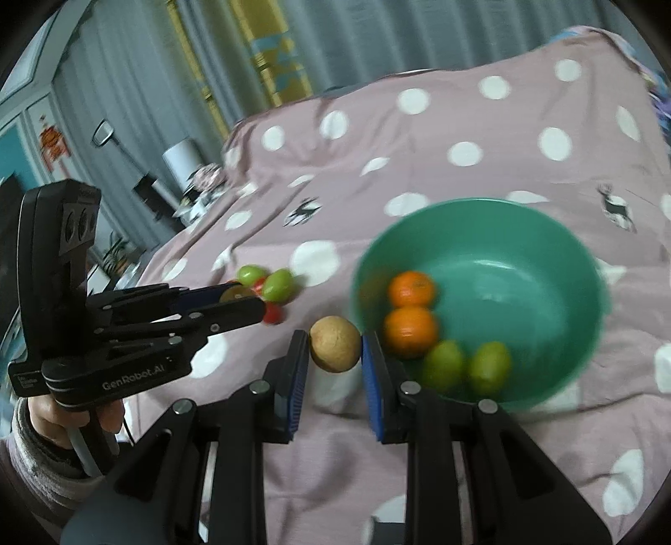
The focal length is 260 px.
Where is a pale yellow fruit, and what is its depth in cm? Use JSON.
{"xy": [334, 337], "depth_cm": 11.0}
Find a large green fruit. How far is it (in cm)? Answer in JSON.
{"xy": [280, 284], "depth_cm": 31.0}
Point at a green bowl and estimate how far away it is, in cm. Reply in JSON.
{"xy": [516, 281], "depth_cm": 21.9}
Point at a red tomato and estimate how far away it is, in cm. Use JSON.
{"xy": [273, 315], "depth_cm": 29.4}
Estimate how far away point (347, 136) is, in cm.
55.8
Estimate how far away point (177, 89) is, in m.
0.880
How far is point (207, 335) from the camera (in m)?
0.128
